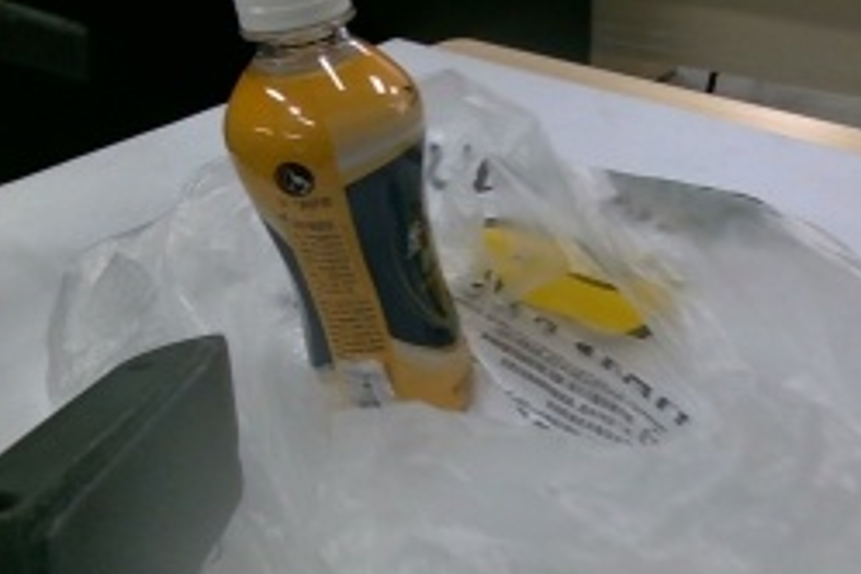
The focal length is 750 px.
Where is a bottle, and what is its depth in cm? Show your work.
Pixel: (350, 195)
Edge pixels: (251, 200), (421, 167)
Span in pixels = √((421 − 251)² + (200 − 167)²) = 173 px
Actual span ≈ 5.1 cm
Distance = focal length × actual span / span in pixels = 750 × 5.1 / 173 = 22.1 cm
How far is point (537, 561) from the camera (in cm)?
22.6
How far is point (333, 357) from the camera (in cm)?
25.8
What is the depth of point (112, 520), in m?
0.067
